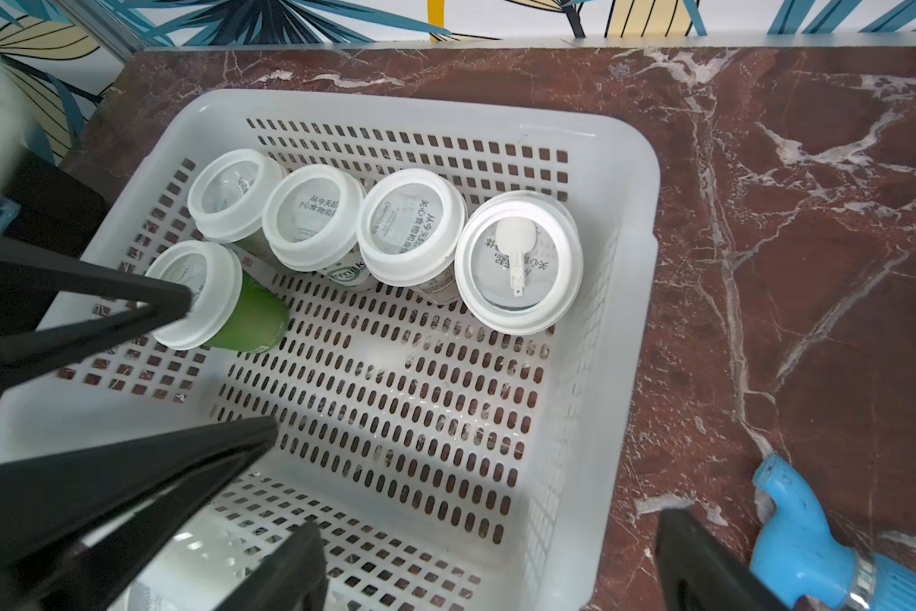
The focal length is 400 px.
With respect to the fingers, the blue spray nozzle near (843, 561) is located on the right.
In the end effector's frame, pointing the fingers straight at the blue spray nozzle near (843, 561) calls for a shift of 6.5 in to the right and 3.9 in down.
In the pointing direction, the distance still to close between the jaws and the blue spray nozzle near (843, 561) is 2.3 in.
